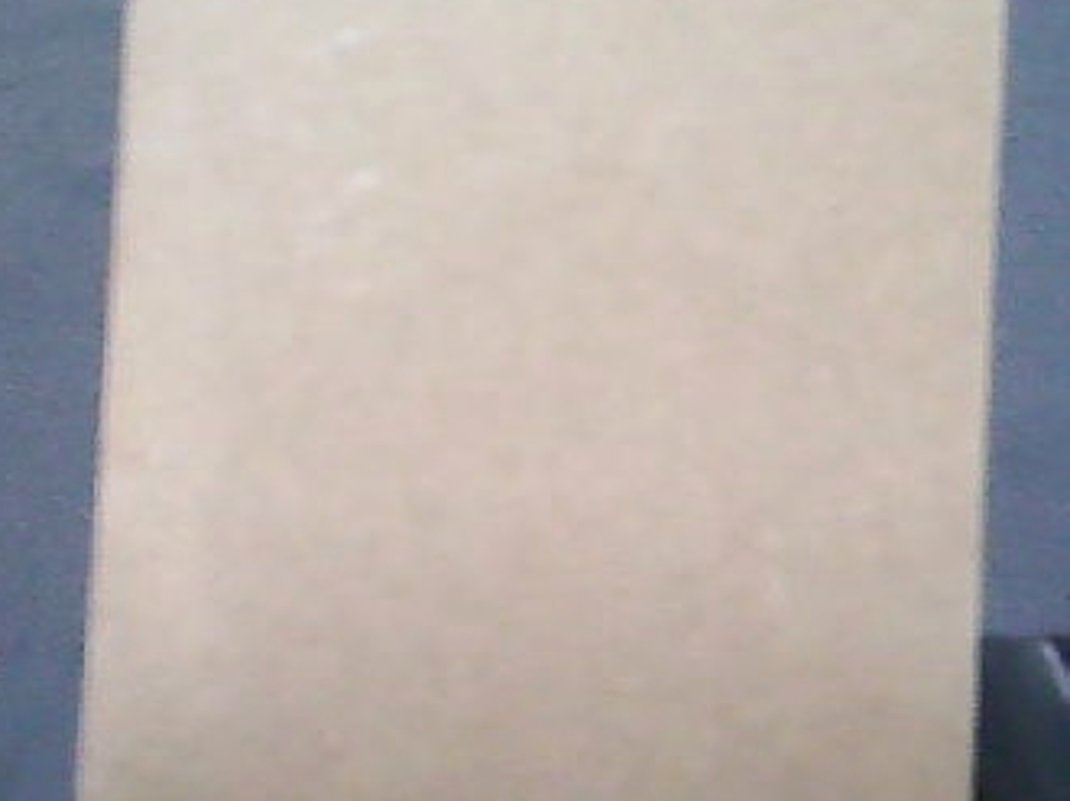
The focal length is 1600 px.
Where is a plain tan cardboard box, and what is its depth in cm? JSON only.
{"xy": [549, 400], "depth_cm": 8.5}
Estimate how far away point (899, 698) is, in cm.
8.4
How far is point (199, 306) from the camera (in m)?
0.086
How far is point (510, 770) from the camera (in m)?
0.084
